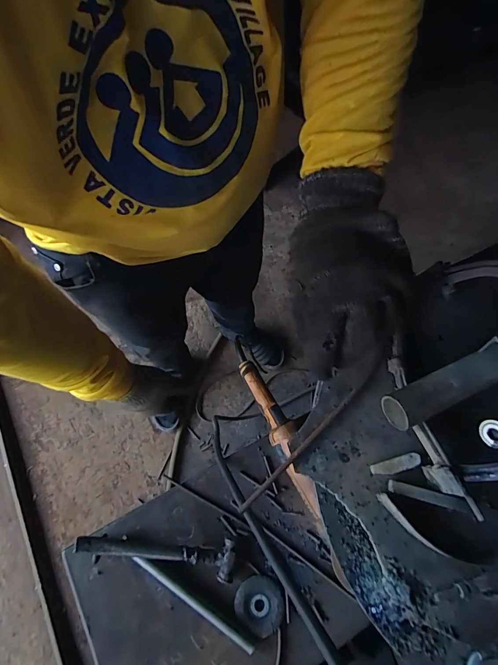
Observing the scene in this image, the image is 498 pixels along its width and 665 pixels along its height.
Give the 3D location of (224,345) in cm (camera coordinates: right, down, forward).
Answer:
(-8.5, 4.3, 121.3)

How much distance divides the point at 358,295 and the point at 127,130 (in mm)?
200

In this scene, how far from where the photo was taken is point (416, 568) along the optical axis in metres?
0.295

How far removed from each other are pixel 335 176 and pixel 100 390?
1.151 ft

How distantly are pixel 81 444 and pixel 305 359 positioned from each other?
0.780m

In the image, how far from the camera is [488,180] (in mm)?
1773

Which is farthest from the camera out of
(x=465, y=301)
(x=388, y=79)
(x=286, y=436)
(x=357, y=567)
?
(x=286, y=436)

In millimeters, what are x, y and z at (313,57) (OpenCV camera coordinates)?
(52, -225, 286)

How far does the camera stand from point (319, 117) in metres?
0.295

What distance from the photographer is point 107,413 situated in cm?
112.1

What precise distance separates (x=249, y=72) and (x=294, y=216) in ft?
4.090

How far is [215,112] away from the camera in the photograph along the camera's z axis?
255mm

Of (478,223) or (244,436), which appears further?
(478,223)

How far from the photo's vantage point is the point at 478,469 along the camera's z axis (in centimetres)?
27.9

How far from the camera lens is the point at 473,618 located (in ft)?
0.941

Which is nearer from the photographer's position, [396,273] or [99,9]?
[99,9]

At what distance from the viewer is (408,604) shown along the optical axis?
11.11 inches

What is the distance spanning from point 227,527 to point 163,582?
0.118 m

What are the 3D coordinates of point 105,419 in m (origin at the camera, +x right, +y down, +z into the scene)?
(-0.455, 0.275, 1.112)

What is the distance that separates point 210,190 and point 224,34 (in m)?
0.100

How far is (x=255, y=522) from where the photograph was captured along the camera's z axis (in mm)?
436

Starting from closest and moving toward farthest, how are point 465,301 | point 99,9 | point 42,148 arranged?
point 99,9 < point 42,148 < point 465,301

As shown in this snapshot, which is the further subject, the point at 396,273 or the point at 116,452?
the point at 116,452
